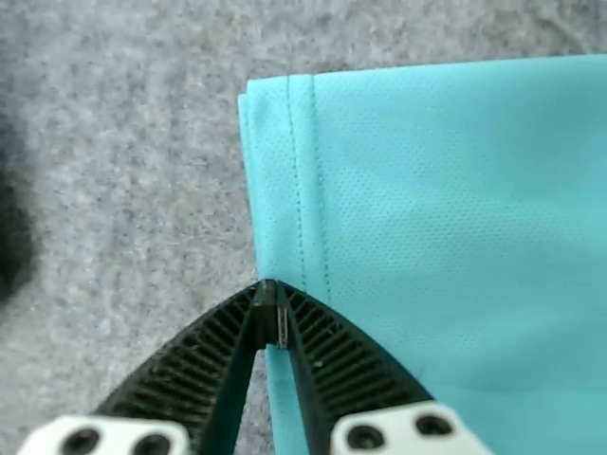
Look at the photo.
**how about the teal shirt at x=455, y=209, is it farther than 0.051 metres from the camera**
yes

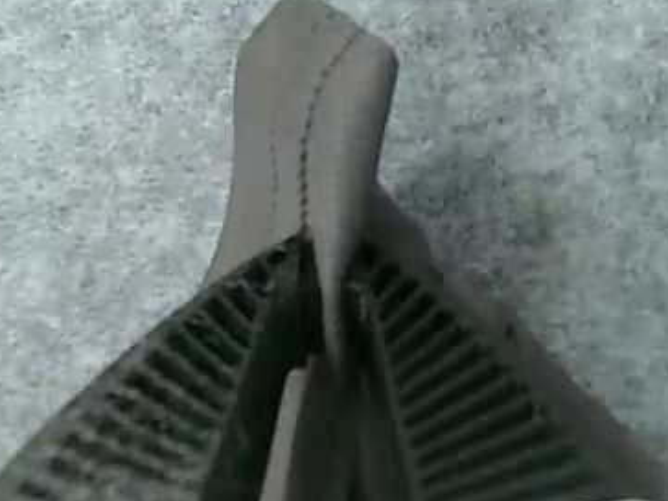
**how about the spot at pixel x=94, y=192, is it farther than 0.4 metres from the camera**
no

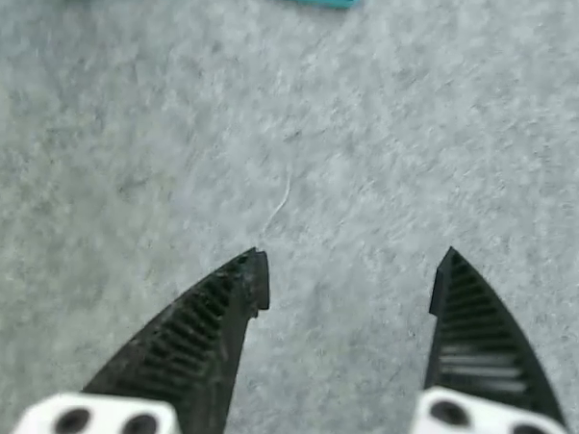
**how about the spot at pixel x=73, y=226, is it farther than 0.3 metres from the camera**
no

